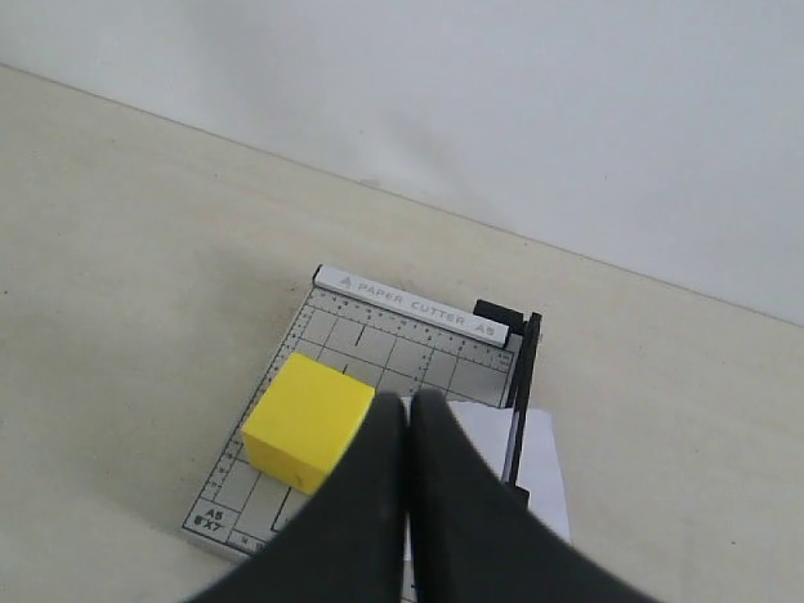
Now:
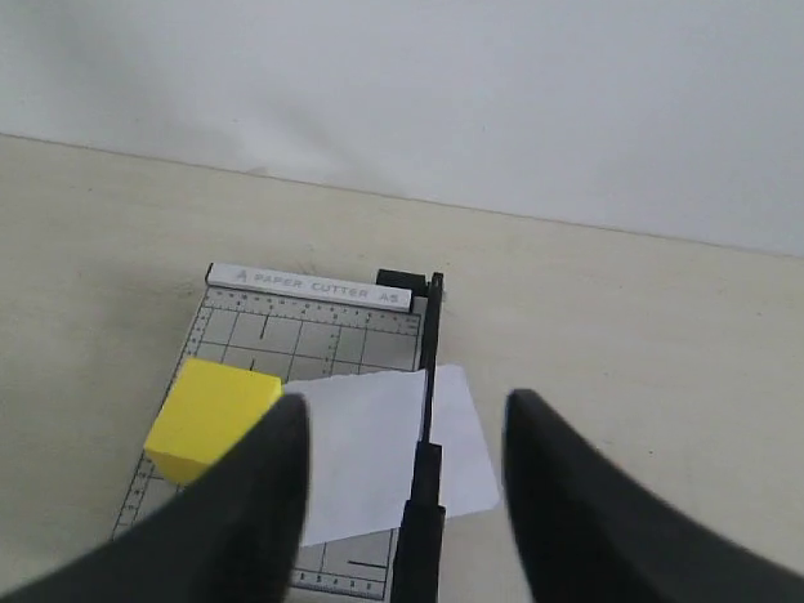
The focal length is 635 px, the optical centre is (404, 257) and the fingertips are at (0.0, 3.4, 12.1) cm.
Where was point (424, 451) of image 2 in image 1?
[511, 494]
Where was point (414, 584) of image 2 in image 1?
out of view
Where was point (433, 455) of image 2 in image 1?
[520, 500]
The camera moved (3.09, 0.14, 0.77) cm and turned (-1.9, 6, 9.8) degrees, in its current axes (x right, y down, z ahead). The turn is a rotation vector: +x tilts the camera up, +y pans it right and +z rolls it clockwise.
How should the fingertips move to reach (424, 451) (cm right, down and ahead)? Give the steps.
Match in image 1: (511, 494)
Lens distortion: small
Without the rotation = (511, 494) rotated by (1.9, -6, -9.8) degrees = (479, 452)
Shift in x = 479 - 424 = 55 px
Pixels from centre = 479 - 404 = 75 px
Depth = (focal length · move right - pixels from centre · move ahead) / shift = (635 · 3.09 - 75 · 0.77) / 55 = (1962.15 - 57.75) / 55 = 1904.4 / 55 = 34.6 cm
Right of the camera = (x - centre x) · depth / focal length = (424 - 404) · 34.6 / 635 = 1.1 cm
Down from the camera = (y - centre y) · depth / focal length = (451 - 257) · 34.6 / 635 = 10.6 cm
From the fingertips = (right, down, depth) - fingertips = (1.1, 10.6, 34.6) - (0.0, 3.4, 12.1) = (1.1, 7.2, 22.5) cm
Between the fingers? no
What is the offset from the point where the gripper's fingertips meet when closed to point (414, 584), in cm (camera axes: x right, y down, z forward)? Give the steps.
Match in image 1: out of view, so can't triangulate
Depth ≈ 28.0 cm
Right of the camera ≈ 0.4 cm
Down from the camera ≈ 14.2 cm
From the fingertips = (right, down, depth) - fingertips = (0.4, 14.2, 28.0) - (0.0, 3.4, 12.1) = (0.4, 10.8, 15.9) cm
Between the fingers? no
